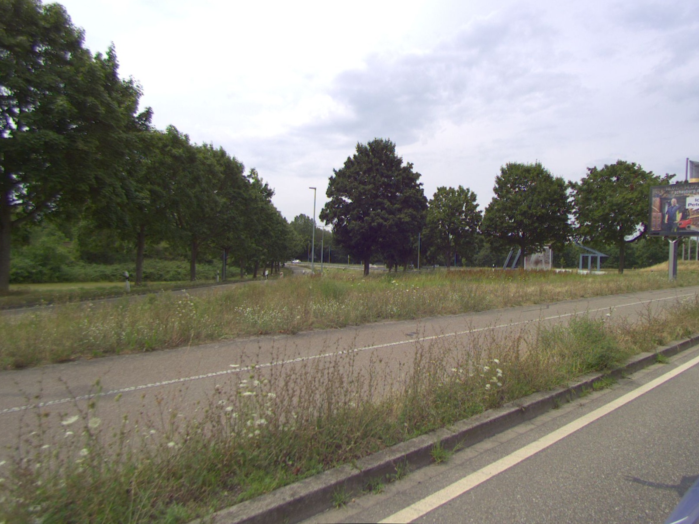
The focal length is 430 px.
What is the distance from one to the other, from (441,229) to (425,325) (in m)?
49.3

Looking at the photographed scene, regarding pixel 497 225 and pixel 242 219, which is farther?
pixel 497 225

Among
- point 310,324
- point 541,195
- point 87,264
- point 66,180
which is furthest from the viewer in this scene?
point 87,264

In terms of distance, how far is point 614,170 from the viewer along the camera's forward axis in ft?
159

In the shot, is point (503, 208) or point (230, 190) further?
point (503, 208)

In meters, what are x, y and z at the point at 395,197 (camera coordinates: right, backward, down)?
(5.00, -46.18, -6.64)

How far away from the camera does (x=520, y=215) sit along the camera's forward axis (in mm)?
49713

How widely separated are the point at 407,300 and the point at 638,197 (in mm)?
45193

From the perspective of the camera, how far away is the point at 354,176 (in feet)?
150

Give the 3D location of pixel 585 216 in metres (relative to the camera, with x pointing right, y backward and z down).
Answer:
(27.62, -49.47, -5.16)

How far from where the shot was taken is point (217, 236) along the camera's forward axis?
50.1 meters

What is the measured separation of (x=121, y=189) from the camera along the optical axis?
2288 centimetres

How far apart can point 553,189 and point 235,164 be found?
35587 mm

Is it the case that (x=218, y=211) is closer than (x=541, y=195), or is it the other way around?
(x=218, y=211)

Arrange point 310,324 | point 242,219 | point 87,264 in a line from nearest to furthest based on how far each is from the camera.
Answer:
point 310,324, point 242,219, point 87,264

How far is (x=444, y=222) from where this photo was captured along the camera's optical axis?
2214 inches

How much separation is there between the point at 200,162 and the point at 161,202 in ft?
18.1

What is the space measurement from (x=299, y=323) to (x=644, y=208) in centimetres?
4741

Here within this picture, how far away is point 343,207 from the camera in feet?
148

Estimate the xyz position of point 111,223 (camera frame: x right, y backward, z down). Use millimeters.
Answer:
(-11909, -22321, -1837)

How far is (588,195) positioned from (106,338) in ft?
172

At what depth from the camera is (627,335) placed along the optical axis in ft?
23.1

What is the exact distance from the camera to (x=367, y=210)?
4402 cm
